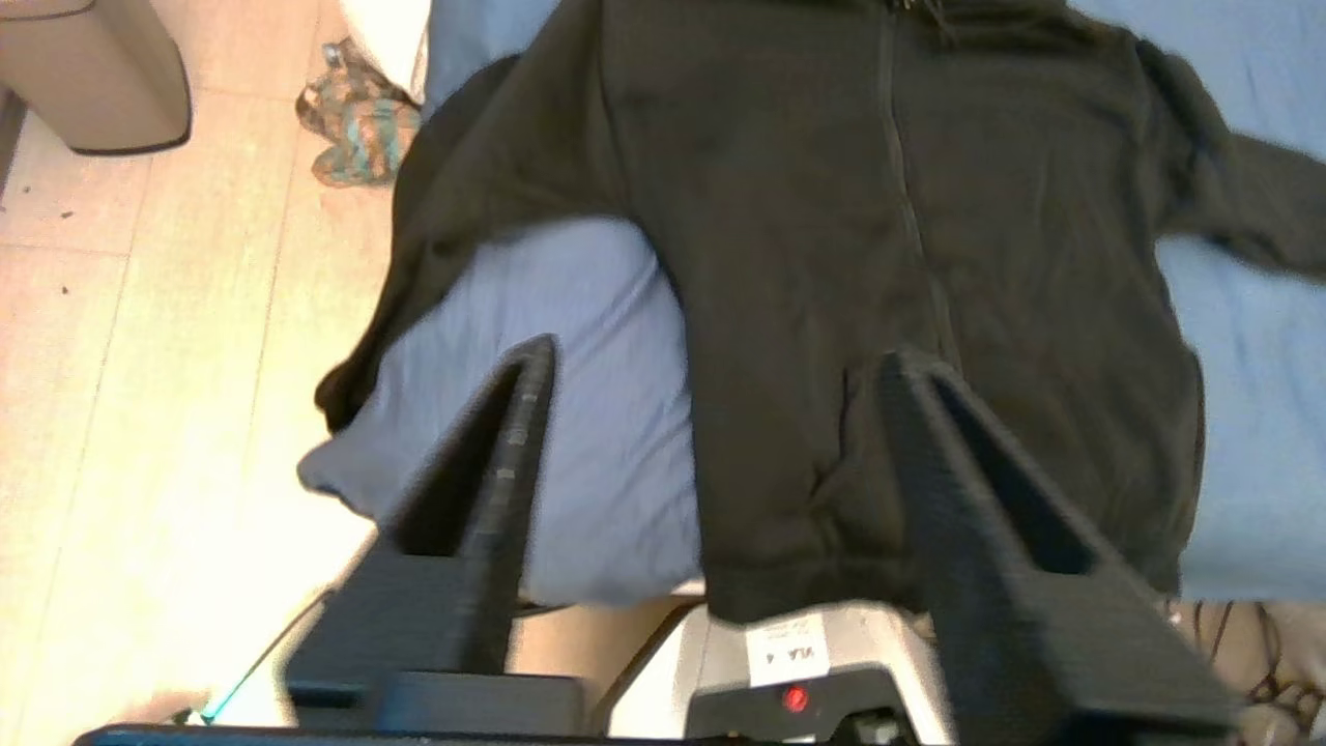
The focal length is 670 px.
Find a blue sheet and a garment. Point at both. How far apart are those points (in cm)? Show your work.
Blue sheet: pixel (609, 555), depth ≈ 49.1 cm
Garment: pixel (899, 177), depth ≈ 54.1 cm
Gap across the image ≈ 37.1 cm
Depth gap = 54.1 − 49.1 = 5.0 cm
Distance = √(gap across the image² + depth gap²) = √(37.1² + 5.0²) = 37.4 cm
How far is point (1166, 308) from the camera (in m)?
0.556
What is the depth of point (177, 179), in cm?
110.9
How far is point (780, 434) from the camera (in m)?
0.465
